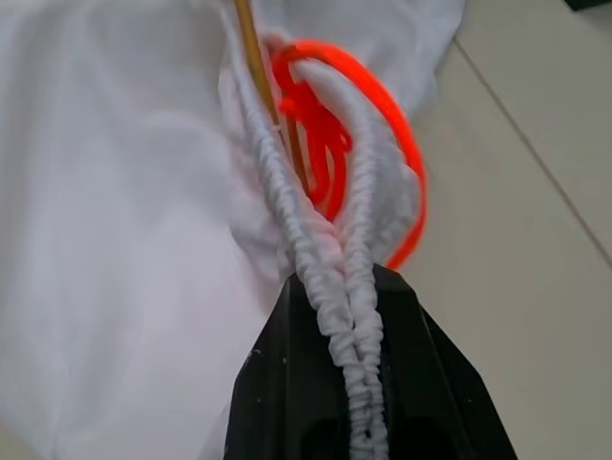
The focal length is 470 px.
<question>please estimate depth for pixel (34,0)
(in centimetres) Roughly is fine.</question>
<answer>I'd estimate 23 centimetres.</answer>
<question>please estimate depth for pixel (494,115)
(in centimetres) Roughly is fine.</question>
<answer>I'd estimate 30 centimetres.</answer>
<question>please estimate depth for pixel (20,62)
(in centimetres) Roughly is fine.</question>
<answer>I'd estimate 22 centimetres.</answer>
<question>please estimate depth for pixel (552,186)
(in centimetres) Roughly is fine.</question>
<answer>I'd estimate 29 centimetres.</answer>
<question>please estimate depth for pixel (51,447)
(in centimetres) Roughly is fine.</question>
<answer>I'd estimate 17 centimetres.</answer>
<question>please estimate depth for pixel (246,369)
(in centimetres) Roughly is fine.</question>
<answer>I'd estimate 6 centimetres.</answer>
